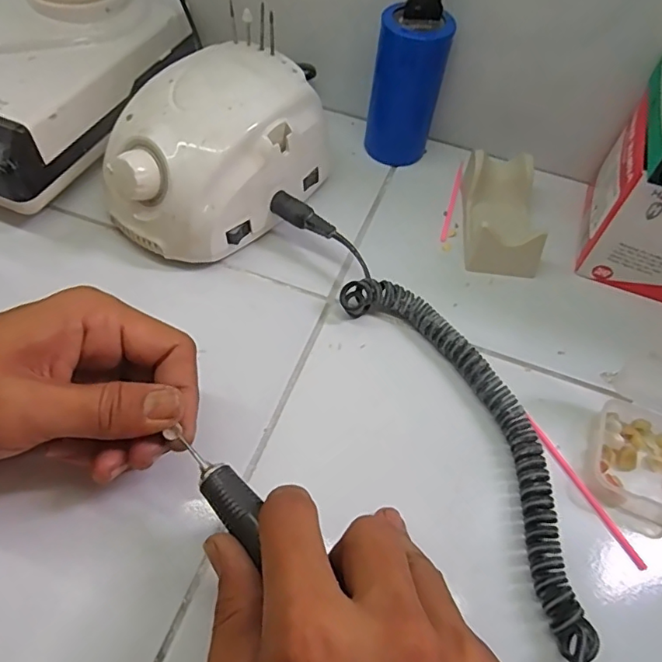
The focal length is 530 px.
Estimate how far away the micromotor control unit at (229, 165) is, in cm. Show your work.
Endpoints: (103, 157), (329, 157)
Real span ≈ 14.9 cm
Span in pixels = 329 − 103 = 226 px
Distance = focal length × real span / span in pixels = 530 × 14.9 / 226 = 34.9 cm
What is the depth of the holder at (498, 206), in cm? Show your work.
Endpoints: (481, 150), (488, 273)
Real span ≈ 8.9 cm
Span in pixels = √((488 − 481)² + (273 − 150)²) = 123 px
Distance = focal length × real span / span in pixels = 530 × 8.9 / 123 = 38.3 cm
